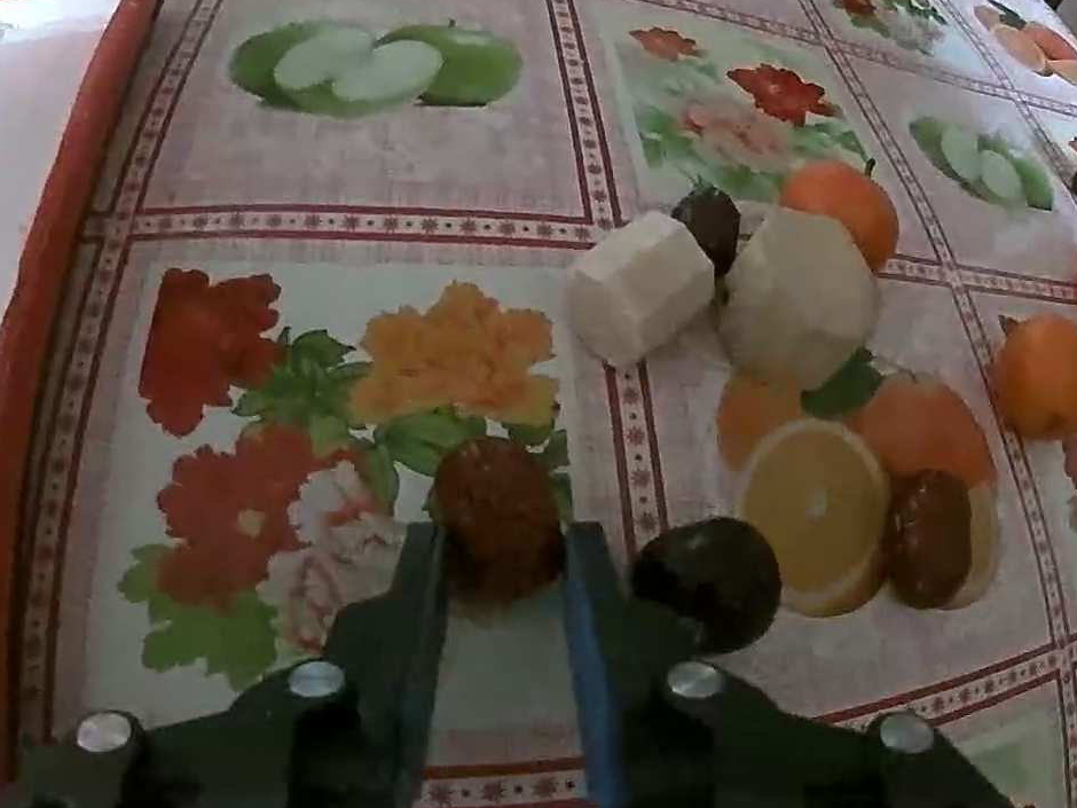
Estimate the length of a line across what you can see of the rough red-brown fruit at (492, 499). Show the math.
Actual span ≈ 3.0 cm
Opposite edges: (473, 439), (523, 597)
Span in the image = √((523 - 473)² + (597 - 439)²) = 166 px
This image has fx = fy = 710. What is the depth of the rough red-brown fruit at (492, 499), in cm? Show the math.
Distance from the camera = focal length · actual span / span in the image = 710 · 3.0 / 166 = 12.8 cm
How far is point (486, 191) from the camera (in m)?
0.174
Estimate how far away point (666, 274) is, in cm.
14.1
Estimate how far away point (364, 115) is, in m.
0.182
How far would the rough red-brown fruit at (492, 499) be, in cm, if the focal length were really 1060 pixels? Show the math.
Distance from the camera = focal length · actual span / span in the image = 1060 · 3.0 / 166 = 19.2 cm
